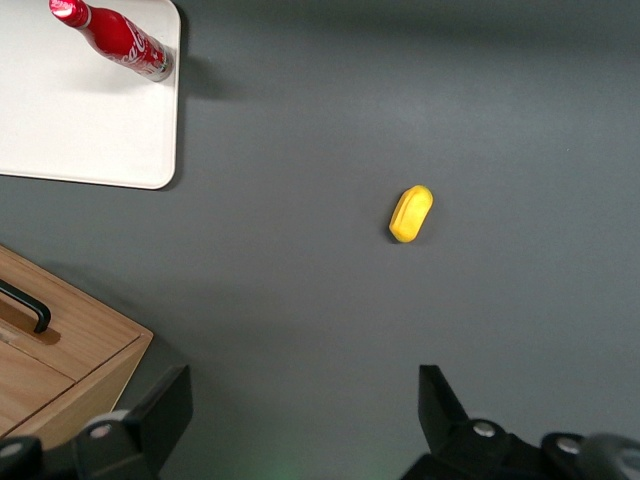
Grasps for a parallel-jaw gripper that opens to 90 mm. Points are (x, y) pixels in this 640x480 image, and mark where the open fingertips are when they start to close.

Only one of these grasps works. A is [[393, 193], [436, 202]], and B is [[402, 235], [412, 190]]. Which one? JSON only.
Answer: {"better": "A", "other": "too_narrow"}

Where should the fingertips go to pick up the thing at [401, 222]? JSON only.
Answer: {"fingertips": [[389, 204], [425, 220]]}

